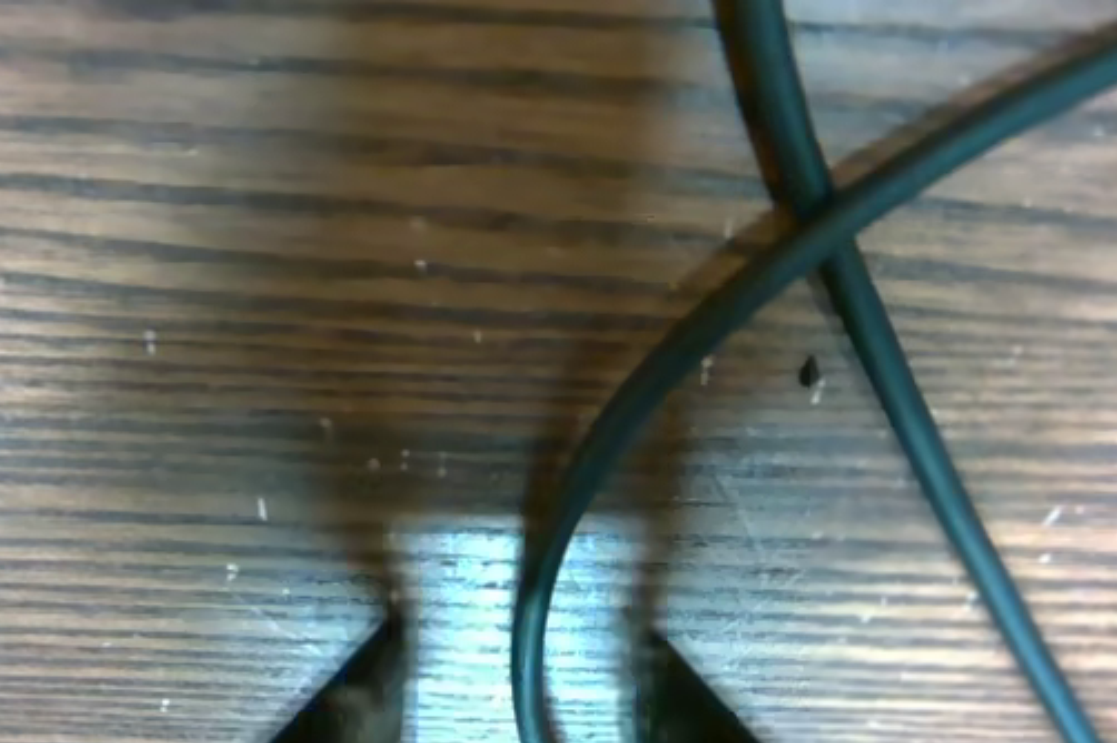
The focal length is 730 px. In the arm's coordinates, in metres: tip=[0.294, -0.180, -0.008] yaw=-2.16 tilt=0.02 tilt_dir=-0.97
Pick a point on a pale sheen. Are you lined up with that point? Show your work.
Pale sheen: at (459, 612)
Going straight down, the gripper lands at: (520, 655)
Gap right in the image ≈ -0.008 m
Gap up in the image ≈ 0.007 m
Image right, in the arm's axes = (cos(yaw), sin(yaw)) = (cos(-2.16), sin(-2.16)) = (-0.556, -0.831)
Image up, in the arm's axes = (-sin(yaw), cos(yaw)) = (0.831, -0.556)
Move = gap right · image right + gap up · image up = -0.008 · (-0.556, -0.831) + 0.007 · (0.831, -0.556) = (0.010, 0.003) m
Goal = tip + move = (0.294, -0.180) + (0.010, 0.003) = (0.304, -0.177) m
Length of the move = √(0.010² + 0.003²) = 0.010 m
Lined up (within 0.02 m)? 0.010 < 0.02, so yes
